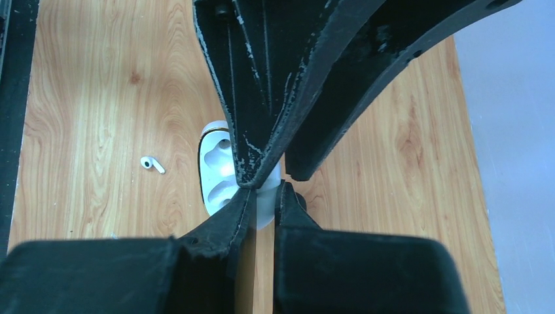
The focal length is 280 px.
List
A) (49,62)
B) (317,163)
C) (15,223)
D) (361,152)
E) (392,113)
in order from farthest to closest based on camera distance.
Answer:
(392,113), (361,152), (49,62), (15,223), (317,163)

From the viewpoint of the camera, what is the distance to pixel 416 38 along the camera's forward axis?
104 mm

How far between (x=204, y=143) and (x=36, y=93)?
0.324 m

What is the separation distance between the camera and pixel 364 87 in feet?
0.384

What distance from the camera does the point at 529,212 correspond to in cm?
44.6

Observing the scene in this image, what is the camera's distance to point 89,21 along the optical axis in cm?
36.9

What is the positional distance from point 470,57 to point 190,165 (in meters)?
0.560

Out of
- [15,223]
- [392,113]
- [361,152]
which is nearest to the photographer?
[15,223]

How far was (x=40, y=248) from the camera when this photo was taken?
0.033 metres

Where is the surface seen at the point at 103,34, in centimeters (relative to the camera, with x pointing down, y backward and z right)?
(-16.2, -37.1, -22.8)

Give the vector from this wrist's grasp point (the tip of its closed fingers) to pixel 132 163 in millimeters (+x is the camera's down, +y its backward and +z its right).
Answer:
(-8, -201, -172)

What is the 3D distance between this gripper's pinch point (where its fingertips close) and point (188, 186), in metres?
0.241

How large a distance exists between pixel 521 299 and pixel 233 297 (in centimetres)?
60.5

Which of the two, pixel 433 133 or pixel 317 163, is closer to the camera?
pixel 317 163

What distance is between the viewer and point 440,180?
489 mm

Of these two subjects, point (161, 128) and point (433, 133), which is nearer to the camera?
point (161, 128)

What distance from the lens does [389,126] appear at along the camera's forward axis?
1.576 ft

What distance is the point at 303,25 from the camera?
9.9 cm

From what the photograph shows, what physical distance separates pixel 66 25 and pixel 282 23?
39.3 centimetres

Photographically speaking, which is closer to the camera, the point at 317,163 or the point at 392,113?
the point at 317,163

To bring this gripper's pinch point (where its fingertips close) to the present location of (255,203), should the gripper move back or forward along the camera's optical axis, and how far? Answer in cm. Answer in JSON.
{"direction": "back", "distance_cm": 3.7}

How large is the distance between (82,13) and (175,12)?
4.66 inches

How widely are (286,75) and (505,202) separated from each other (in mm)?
554

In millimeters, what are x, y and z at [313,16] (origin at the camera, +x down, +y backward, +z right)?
(-48, -96, 13)

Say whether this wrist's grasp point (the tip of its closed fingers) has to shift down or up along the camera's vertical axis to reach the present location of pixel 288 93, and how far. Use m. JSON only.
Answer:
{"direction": "up", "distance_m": 0.041}

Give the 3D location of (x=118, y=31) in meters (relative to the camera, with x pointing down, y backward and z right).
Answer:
(-0.168, -0.378, -0.212)

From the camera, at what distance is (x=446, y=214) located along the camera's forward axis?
0.478 meters
